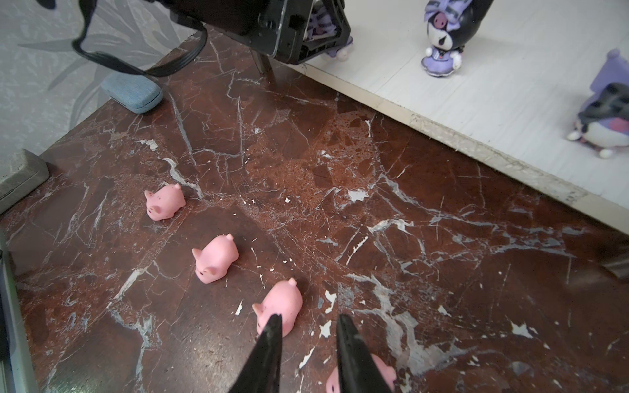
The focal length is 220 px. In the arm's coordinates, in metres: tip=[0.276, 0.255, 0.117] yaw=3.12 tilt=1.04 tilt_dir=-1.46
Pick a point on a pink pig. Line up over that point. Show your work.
Pink pig: at (281, 306)
Spot straight below the gripper: (333, 333)
Error right in the image ≈ -0.038 m
Error up in the image ≈ 0.018 m
Image right, in the arm's axes = (cos(yaw), sin(yaw)) = (cos(3.12), sin(3.12)) = (-1.000, 0.022)
Image up, in the arm's axes = (-sin(yaw), cos(yaw)) = (-0.022, -1.000)
Move = error right × image right + error up × image up = -0.038 × (-1.000, 0.022) + 0.018 × (-0.022, -1.000) = (0.038, -0.019) m
New position = tip + move = (0.276, 0.255) + (0.038, -0.019) = (0.314, 0.236) m
Length of the move = √(0.038² + (-0.019)²) = 0.042 m
Lined up before moving (within 0.02 m)? 0.042 ≥ 0.02, so no
